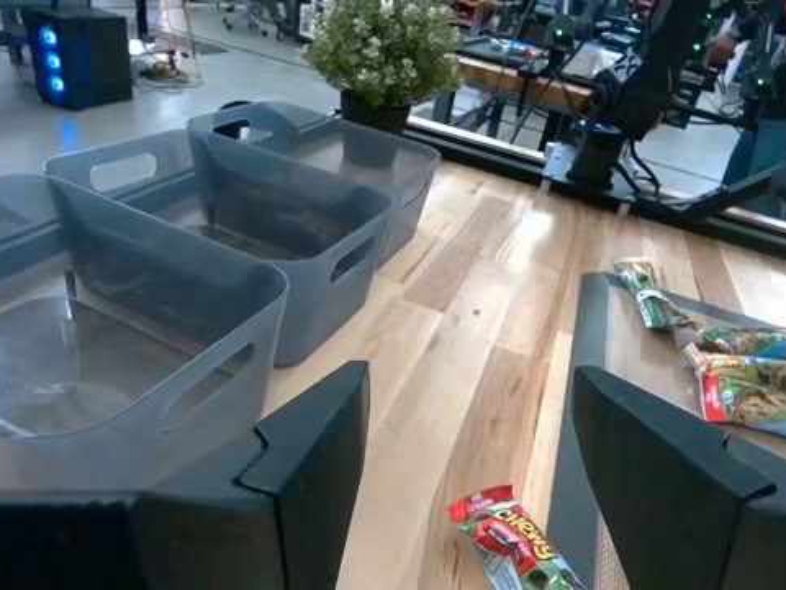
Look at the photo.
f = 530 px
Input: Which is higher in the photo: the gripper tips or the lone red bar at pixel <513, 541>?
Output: In the photo, the gripper tips appear higher than the lone red bar at pixel <513, 541>.
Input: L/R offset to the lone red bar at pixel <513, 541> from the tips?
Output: Close to 2.4 cm to the right.
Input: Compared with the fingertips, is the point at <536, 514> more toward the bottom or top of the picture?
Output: The point at <536, 514> is closer to the bottom edge than the fingertips.
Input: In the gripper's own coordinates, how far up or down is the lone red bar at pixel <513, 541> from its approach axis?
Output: Go 12.2 cm down.
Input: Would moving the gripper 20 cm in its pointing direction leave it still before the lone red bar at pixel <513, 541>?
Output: no
